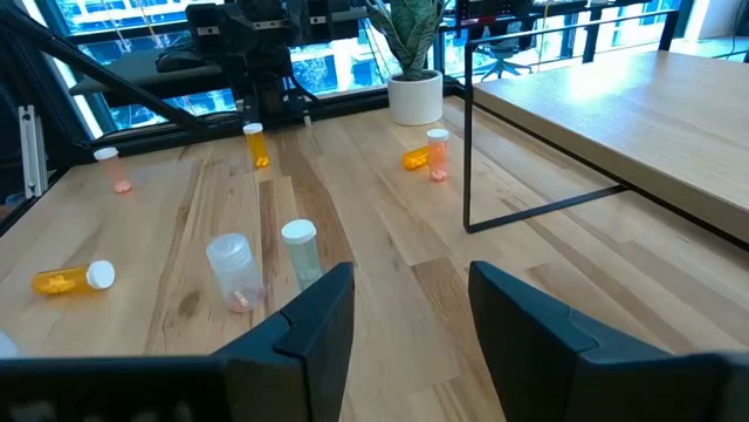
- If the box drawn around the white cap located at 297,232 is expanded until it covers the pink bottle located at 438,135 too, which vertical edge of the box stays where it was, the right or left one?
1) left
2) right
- 1
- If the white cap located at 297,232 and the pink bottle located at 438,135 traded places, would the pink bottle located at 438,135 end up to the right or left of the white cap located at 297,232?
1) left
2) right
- 1
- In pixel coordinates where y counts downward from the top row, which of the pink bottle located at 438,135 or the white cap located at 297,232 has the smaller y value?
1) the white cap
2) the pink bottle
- 2
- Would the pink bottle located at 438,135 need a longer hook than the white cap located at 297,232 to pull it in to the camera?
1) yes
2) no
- 1
